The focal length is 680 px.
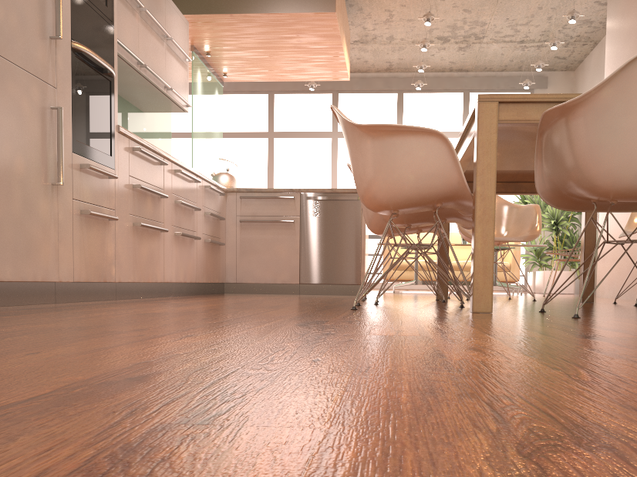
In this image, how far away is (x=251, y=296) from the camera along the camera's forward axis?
16.2ft

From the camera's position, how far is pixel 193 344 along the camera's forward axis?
3.65 feet

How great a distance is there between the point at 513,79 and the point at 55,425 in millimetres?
11070

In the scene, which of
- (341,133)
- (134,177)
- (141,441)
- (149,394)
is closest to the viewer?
(141,441)

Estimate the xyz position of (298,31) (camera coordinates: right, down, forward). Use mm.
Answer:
(-191, -2056, 7146)

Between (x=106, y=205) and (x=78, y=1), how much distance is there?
916 mm

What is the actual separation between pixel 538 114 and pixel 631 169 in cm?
44

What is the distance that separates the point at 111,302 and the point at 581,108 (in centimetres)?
214

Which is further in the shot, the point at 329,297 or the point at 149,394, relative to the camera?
the point at 329,297

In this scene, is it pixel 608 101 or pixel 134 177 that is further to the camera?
pixel 134 177

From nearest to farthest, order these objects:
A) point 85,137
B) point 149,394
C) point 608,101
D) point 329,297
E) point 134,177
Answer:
point 149,394
point 608,101
point 85,137
point 134,177
point 329,297

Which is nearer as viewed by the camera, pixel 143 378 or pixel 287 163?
pixel 143 378

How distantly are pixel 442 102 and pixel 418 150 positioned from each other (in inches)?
336

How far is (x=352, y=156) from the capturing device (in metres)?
2.89

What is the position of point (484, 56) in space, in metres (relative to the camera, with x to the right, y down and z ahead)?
(2.40, -2.60, 10.17)

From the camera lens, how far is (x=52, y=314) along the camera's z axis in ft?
6.56

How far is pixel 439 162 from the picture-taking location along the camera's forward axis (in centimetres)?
269

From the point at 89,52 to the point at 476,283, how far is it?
203cm

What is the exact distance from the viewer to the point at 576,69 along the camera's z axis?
34.8 feet

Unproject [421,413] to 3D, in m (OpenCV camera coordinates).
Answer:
(0.08, 0.14, 0.54)

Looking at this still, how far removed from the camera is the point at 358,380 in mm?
726

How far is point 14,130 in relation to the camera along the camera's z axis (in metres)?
2.64

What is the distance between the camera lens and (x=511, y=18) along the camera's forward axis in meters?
8.77
